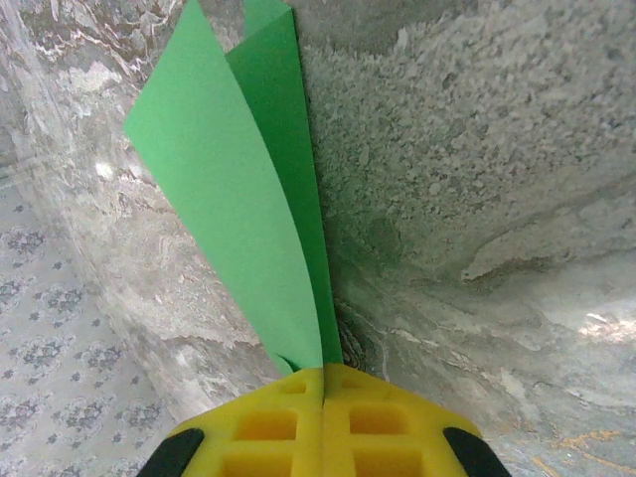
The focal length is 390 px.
| the paper near x=217, y=126 distance along gripper axis | 46 mm. |
| the paper near x=217, y=126 left or right of hand | Left. |
| Camera frame vertical offset sign from the gripper axis for the paper near x=217, y=126 | Up. |
